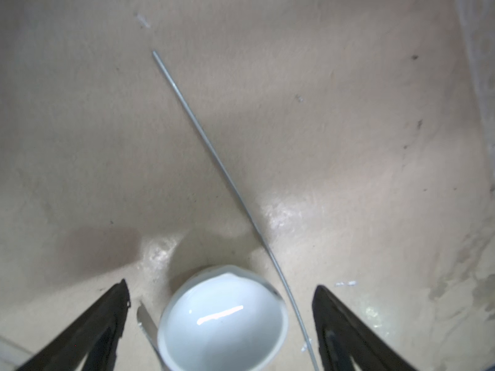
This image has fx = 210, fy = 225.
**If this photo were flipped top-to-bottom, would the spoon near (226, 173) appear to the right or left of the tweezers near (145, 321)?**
Right.

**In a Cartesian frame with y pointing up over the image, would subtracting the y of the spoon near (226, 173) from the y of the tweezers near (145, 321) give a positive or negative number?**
Negative.

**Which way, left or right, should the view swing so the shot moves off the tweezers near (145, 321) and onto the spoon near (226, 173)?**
Right.

